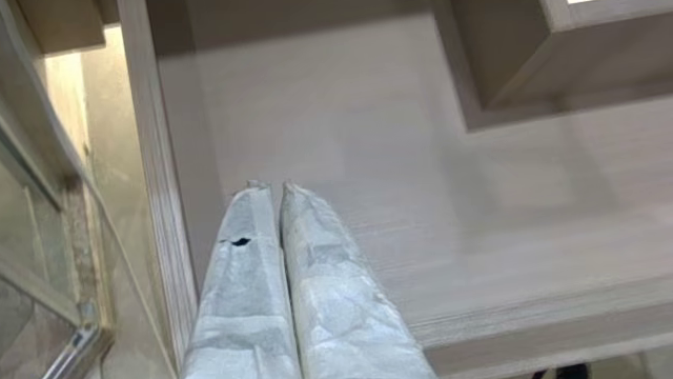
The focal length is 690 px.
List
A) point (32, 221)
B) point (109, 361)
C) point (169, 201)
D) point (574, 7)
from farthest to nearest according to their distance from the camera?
point (109, 361) → point (32, 221) → point (574, 7) → point (169, 201)

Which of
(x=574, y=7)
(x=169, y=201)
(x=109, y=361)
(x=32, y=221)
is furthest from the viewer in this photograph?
(x=109, y=361)

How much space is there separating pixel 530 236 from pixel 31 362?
46.9 centimetres

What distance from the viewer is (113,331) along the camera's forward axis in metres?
0.681

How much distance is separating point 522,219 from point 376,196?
0.109 meters

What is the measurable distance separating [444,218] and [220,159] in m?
0.173

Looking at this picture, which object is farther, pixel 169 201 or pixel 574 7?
pixel 574 7

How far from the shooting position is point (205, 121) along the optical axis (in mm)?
520

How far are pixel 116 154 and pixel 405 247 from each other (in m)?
0.406

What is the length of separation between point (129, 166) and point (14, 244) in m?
0.323

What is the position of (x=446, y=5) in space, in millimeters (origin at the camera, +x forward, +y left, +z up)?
(585, -82, 147)

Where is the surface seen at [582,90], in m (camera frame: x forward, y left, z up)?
(0.569, -0.181, 0.074)

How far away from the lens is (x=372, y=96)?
0.552 m

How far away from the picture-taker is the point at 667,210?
0.567 metres

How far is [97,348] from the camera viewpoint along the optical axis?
65.7 cm

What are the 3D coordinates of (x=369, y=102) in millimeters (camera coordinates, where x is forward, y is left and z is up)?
(550, -21, 67)

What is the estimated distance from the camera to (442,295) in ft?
1.659

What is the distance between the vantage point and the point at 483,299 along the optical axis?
1.673 ft

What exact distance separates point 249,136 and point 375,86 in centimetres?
10.9

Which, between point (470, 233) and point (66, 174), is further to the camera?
point (66, 174)

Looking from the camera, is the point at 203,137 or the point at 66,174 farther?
the point at 66,174

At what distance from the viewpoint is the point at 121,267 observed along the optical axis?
71.9cm

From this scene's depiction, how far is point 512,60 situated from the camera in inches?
20.00
